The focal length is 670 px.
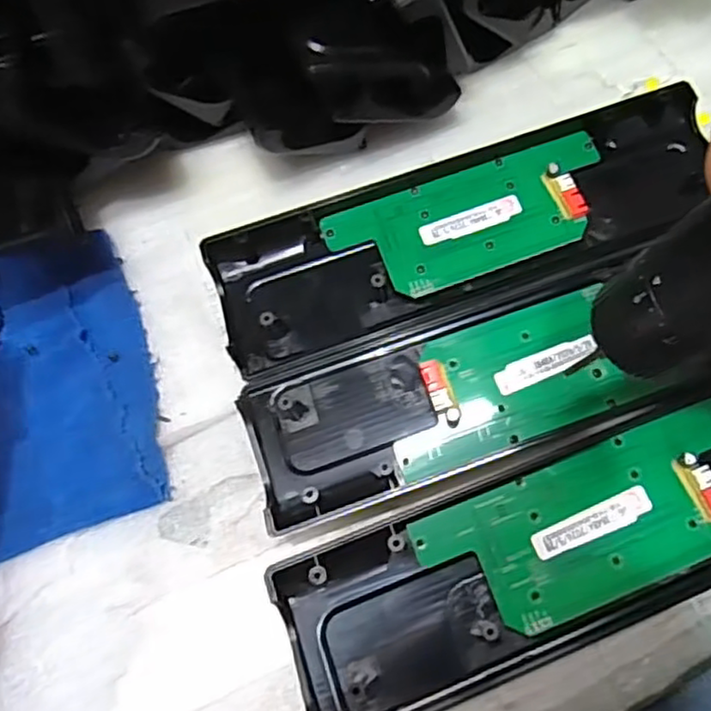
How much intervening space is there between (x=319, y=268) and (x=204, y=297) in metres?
0.056

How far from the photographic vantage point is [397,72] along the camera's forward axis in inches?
11.64

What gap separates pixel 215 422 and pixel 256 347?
0.121 feet

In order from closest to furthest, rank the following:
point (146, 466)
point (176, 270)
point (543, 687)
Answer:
point (543, 687) < point (146, 466) < point (176, 270)

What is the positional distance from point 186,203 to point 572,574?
9.73 inches

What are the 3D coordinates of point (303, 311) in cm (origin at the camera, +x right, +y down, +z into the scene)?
(-2.3, -2.1, 31.0)

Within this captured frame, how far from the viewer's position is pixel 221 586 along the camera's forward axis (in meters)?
0.273

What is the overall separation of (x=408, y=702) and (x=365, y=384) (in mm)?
124

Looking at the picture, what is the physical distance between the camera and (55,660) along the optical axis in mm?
275

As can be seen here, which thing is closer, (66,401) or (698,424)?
(698,424)

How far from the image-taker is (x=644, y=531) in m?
0.252

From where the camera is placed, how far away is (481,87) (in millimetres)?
346

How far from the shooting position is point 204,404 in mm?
306

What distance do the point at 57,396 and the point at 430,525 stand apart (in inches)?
6.71

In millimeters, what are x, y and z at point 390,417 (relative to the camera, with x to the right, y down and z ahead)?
(16, 27, 291)

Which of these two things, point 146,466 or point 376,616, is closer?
point 376,616

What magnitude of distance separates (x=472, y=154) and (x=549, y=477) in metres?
0.157

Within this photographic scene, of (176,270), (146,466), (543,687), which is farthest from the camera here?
(176,270)

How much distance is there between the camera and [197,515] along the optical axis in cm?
28.9

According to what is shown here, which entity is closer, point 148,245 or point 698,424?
point 698,424

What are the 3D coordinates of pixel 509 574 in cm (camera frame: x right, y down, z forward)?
(5.9, 8.3, 25.3)

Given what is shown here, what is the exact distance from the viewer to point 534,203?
0.302 metres

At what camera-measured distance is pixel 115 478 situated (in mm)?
295
